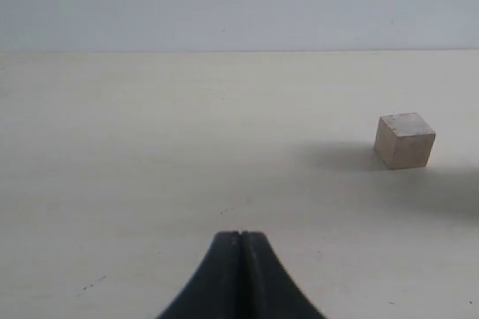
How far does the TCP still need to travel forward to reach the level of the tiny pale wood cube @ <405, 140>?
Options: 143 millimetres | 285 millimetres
285 millimetres
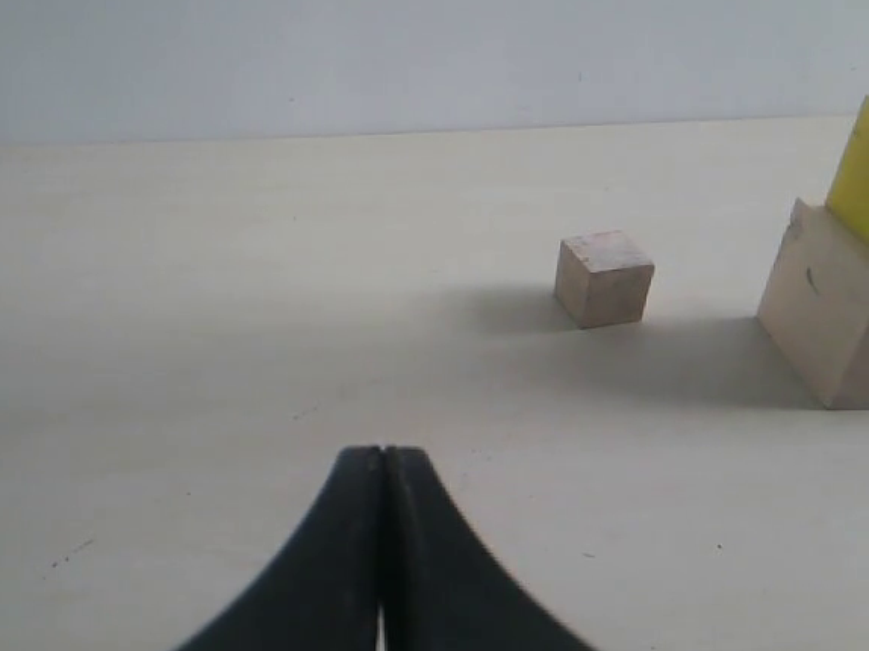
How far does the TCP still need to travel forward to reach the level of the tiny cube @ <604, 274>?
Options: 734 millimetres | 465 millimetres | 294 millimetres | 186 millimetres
294 millimetres
